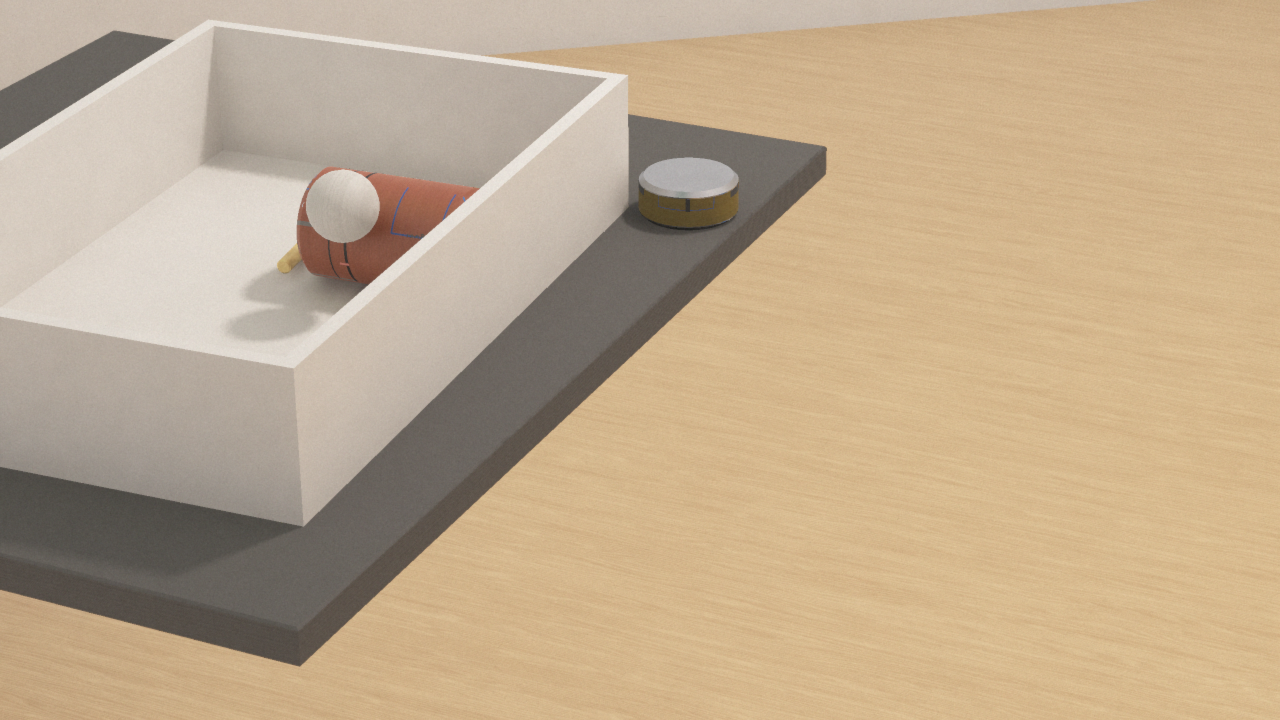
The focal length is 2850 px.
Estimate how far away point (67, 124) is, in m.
2.306
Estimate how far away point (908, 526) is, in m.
3.664
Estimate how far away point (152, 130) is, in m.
2.435
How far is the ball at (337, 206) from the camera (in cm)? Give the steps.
Physical size ≈ 5.6 cm
Edges: (306, 206), (379, 206)
Size in pixels = 379 - 306 = 73 px
Distance = focal length · physical size / size in pixels = 2850 · 5.6 / 73 = 218.6 cm
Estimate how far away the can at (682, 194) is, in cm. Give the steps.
Physical size ≈ 8.3 cm
Edges: (639, 194), (738, 194)
Size in pixels = 738 - 639 = 99 px
Distance = focal length · physical size / size in pixels = 2850 · 8.3 / 99 = 238.9 cm
